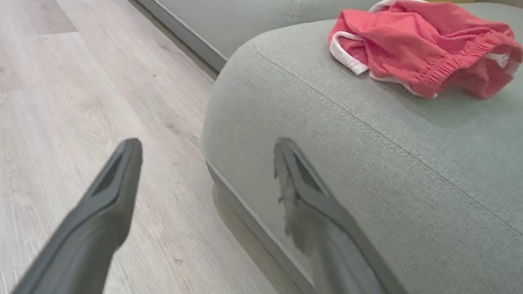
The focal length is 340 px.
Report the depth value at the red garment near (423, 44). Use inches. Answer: 14.2 inches
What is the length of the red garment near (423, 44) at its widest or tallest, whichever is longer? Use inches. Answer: 8.3 inches
